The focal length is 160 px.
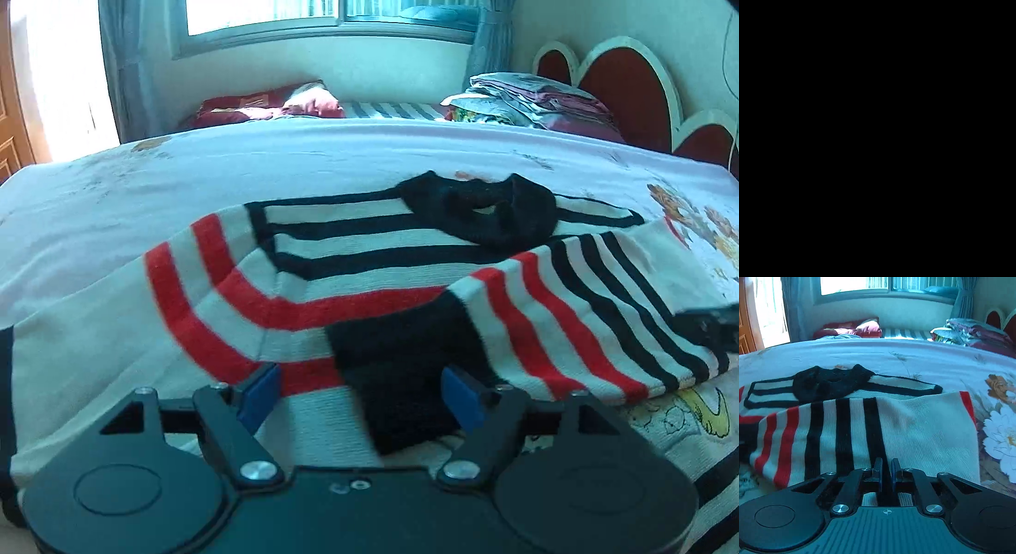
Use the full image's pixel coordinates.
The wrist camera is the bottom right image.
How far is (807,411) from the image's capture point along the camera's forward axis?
0.696 feet

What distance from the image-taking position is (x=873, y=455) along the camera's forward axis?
0.17m

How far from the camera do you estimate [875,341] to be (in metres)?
0.42

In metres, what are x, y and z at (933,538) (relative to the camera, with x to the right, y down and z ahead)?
(0.017, 0.039, 0.037)

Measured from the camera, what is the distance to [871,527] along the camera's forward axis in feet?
0.15

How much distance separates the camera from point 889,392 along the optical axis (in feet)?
0.82

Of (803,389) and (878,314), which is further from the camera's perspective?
(878,314)

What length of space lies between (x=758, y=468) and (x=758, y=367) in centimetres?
37.6

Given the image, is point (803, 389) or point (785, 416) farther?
point (803, 389)

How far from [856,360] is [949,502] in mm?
338

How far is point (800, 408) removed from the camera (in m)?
0.21

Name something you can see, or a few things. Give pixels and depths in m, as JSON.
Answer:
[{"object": "floral bedsheet", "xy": [1015, 430], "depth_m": 0.188}]

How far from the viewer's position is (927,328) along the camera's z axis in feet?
5.14

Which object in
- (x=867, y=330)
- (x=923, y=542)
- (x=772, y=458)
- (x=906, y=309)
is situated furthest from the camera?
(x=906, y=309)

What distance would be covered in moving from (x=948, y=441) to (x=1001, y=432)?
0.354 feet

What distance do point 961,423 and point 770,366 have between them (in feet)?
1.56

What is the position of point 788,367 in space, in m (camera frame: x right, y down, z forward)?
(-0.226, -0.124, 0.347)

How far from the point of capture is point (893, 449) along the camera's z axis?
0.558 ft
